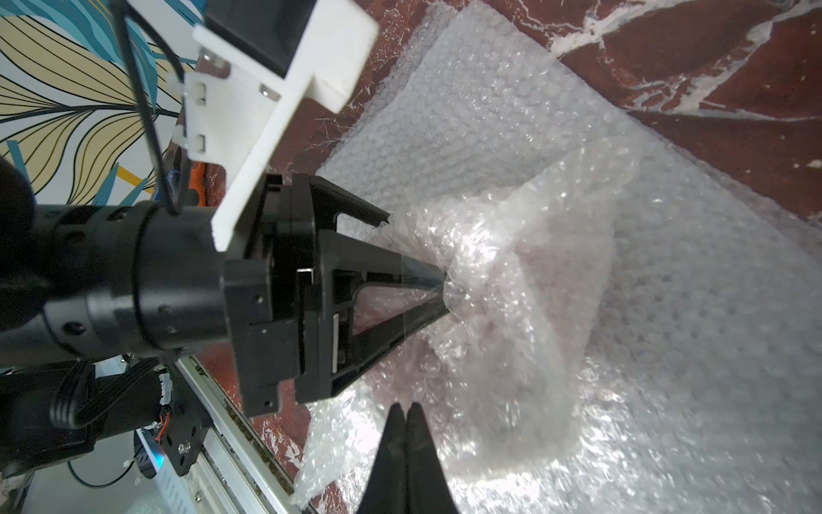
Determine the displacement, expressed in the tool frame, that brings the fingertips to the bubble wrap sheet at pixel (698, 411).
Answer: right by 5.8 inches; down by 1.7 inches; forward by 1.4 inches
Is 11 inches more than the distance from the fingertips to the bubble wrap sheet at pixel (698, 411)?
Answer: yes
